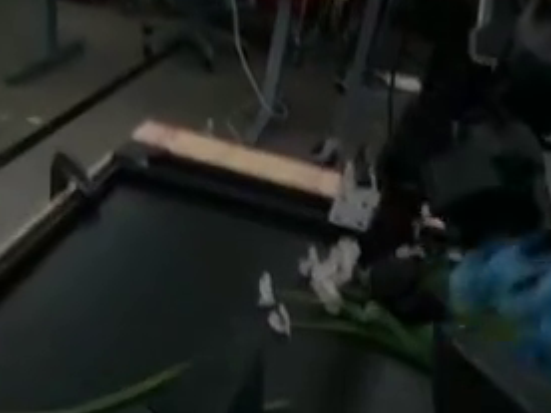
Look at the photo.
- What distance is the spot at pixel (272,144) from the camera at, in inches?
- Close to 123.5in.
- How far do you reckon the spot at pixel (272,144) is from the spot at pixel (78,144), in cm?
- Around 88.9cm.
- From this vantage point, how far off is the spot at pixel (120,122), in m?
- Roughly 3.070m.
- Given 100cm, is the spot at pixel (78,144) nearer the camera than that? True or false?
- False
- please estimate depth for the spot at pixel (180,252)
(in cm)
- Close to 74.2cm.
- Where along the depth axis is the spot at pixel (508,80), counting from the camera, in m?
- It's roughly 0.407m from the lens.
